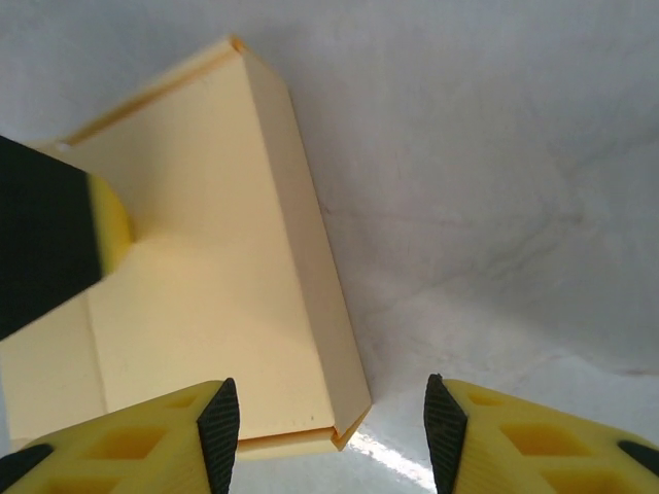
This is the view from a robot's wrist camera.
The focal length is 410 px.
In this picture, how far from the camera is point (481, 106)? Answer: 155 mm.
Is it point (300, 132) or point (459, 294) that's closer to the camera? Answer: Point (459, 294).
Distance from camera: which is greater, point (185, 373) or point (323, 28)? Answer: Point (323, 28).
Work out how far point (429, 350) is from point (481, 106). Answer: 97 mm.
